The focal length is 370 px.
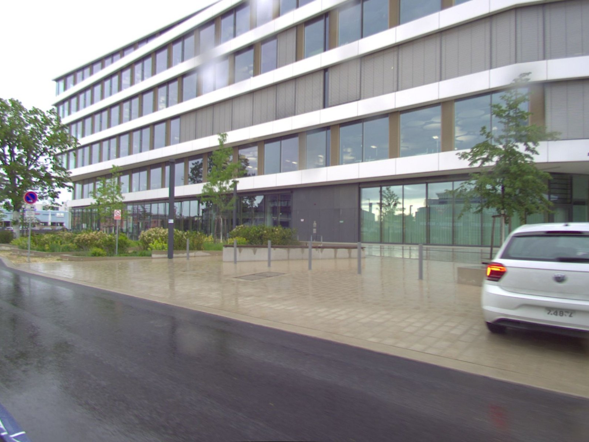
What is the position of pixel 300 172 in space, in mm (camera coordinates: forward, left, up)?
(29168, -478, 3735)

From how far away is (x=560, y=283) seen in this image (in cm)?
407

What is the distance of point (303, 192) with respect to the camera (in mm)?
31040

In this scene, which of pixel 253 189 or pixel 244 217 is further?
pixel 244 217

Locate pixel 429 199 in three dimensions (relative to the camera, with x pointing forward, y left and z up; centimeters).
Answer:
(2471, -890, 141)

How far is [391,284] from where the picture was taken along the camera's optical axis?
29.7 feet

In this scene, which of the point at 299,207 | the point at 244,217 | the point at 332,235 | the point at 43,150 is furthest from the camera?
the point at 244,217

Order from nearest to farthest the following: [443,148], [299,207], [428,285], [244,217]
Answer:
[428,285]
[443,148]
[299,207]
[244,217]

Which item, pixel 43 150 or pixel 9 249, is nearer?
pixel 9 249

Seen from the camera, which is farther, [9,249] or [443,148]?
[9,249]

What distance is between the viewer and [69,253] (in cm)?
2062

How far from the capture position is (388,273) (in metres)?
11.1

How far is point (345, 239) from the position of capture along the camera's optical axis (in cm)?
2841

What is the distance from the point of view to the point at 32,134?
3424cm

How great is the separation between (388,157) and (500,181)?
10.1 meters

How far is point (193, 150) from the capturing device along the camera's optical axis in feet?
121

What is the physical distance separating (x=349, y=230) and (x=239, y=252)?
48.2ft

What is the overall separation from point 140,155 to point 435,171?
3402 cm

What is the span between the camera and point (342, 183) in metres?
27.9

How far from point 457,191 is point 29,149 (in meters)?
35.6

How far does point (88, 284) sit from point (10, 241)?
1211 inches

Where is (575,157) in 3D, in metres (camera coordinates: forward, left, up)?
(19.24, -14.23, 3.11)

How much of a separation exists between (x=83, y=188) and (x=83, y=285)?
56458mm
